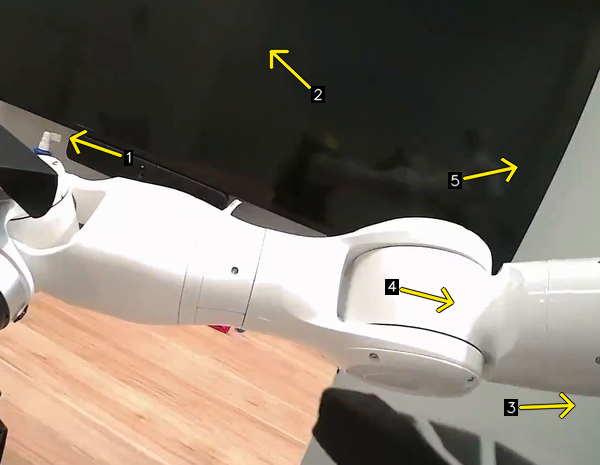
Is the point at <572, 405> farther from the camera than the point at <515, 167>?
yes
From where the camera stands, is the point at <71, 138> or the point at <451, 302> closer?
the point at <451, 302>
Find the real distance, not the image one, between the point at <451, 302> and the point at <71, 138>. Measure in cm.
120.1 cm
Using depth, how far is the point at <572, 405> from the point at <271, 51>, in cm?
110.8 cm
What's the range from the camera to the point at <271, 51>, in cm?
119.7 cm
